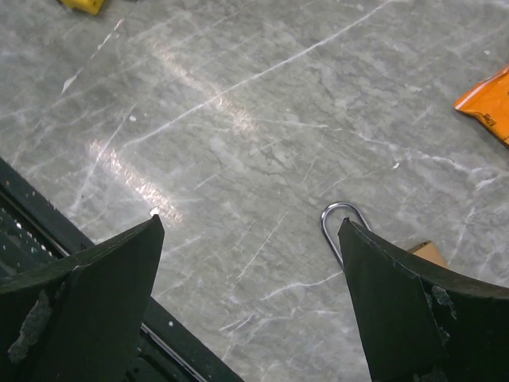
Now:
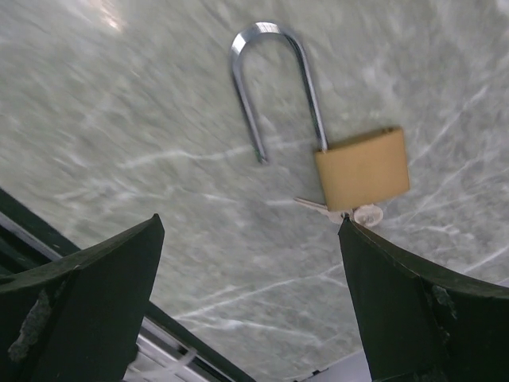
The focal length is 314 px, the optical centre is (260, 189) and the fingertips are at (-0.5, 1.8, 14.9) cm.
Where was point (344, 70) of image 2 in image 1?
[385, 216]
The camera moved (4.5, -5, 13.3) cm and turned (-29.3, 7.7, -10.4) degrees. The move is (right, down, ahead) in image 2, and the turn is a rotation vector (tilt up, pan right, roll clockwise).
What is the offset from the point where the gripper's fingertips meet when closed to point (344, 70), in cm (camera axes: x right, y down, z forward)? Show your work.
Match in image 1: (385, 216)
Lens distortion: small
Without the rotation = (385, 216) rotated by (29.3, -7.7, 10.4) degrees = (353, 70)
Disparity in x = 353 − 344 = 9 px, too small to triangulate
Depth ≈ 18.8 cm
Right of the camera = (x − centre x) × depth / focal length = (344 − 260) × 18.8 / 314 = 5.0 cm
Down from the camera = (y − centre y) × depth / focal length = (70 − 189) × 18.8 / 314 = -7.1 cm
From the fingertips = (right, down, depth) − fingertips = (5.0, -7.1, 18.8) − (-0.5, 1.8, 14.9) = (5.5, -8.9, 3.9) cm
Between the fingers? no
